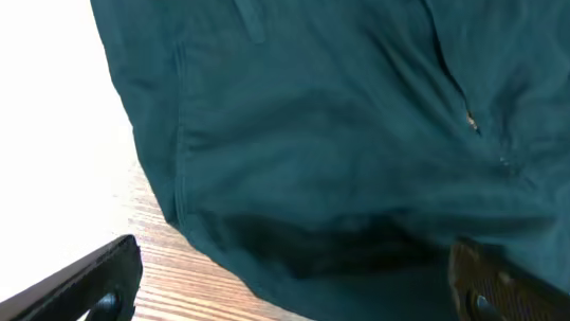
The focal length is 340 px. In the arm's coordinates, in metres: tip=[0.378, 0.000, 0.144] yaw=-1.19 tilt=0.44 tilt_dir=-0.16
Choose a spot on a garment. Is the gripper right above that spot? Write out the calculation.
Garment: pixel (375, 91)
Where the gripper would land: (245, 160)
Gap right in the image ≈ 0.101 m
Gap up in the image ≈ 0.050 m
Image right, in the arm's axes = (cos(yaw), sin(yaw)) = (cos(-1.19), sin(-1.19)) = (0.372, -0.928)
Image up, in the arm's axes = (-sin(yaw), cos(yaw)) = (0.928, 0.372)
Move = gap right × image right + gap up × image up = 0.101 × (0.372, -0.928) + 0.050 × (0.928, 0.372) = (0.084, -0.075) m
Goal = tip + move = (0.378, 0.000) + (0.084, -0.075) = (0.462, -0.075) m
Length of the move = √(0.084² + (-0.075)²) = 0.113 m
Lined up (within 0.02 m)? 0.113 ≥ 0.02, so no
